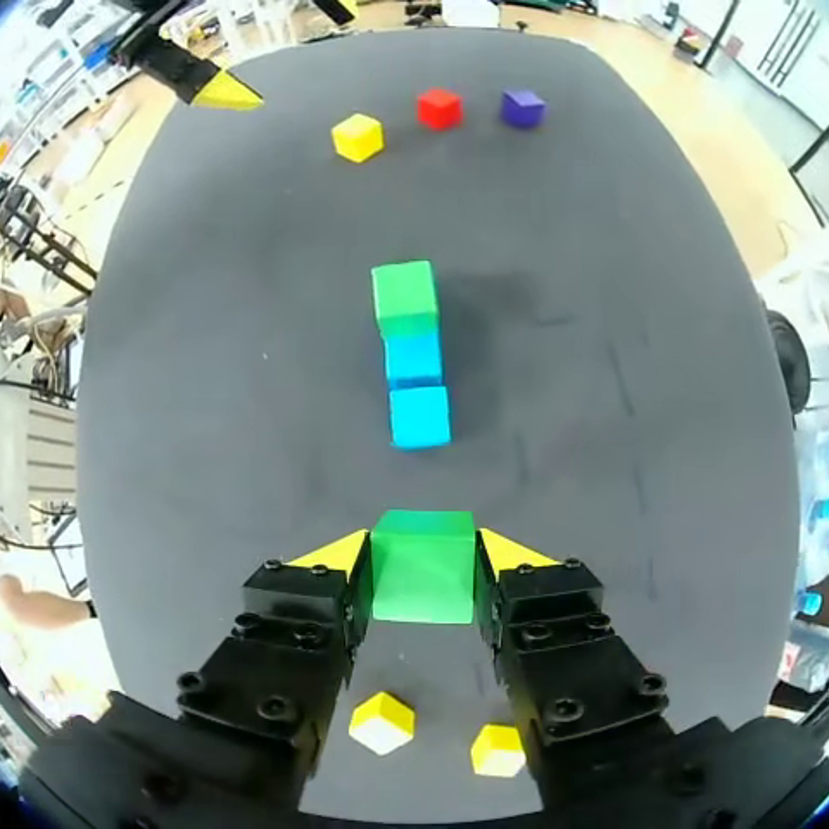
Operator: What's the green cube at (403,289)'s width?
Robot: about 3.0 cm
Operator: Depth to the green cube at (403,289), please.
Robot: about 17.6 cm
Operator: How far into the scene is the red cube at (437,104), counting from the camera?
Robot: about 24.6 cm
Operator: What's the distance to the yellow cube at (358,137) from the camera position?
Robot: about 23.6 cm
